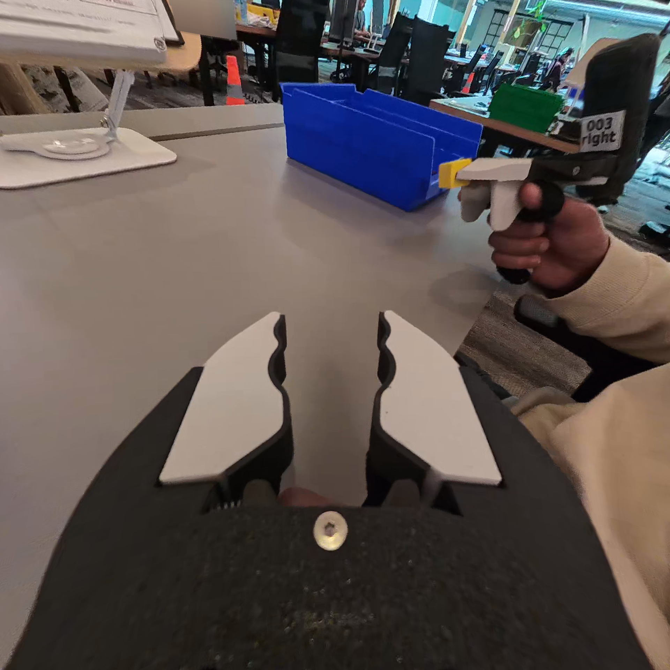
distance camera to point [212, 223] = 33.6 cm
point [119, 128] distance to camera = 47.5 cm
point [630, 191]-point [517, 252] closer to camera = Point [517, 252]
camera proximity point [138, 401] vs point [325, 43] = Point [138, 401]
range to point [80, 322] = 21.5 cm
